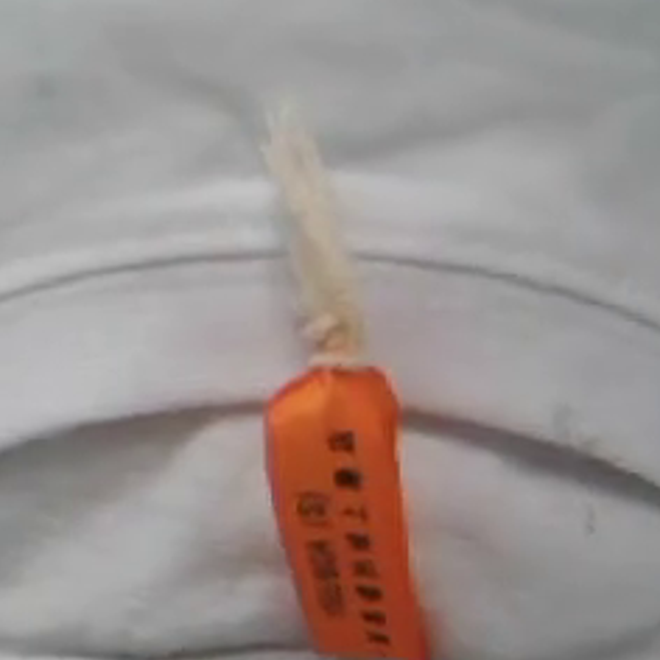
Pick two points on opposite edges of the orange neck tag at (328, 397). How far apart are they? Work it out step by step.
Actual size ≈ 6.5 cm
Edge pixels: (294, 122), (360, 655)
Size in the image = √((360 − 294)² + (655 − 122)²) = 537 px
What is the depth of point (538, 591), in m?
0.174
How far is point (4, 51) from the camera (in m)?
0.163
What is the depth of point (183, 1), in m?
0.160
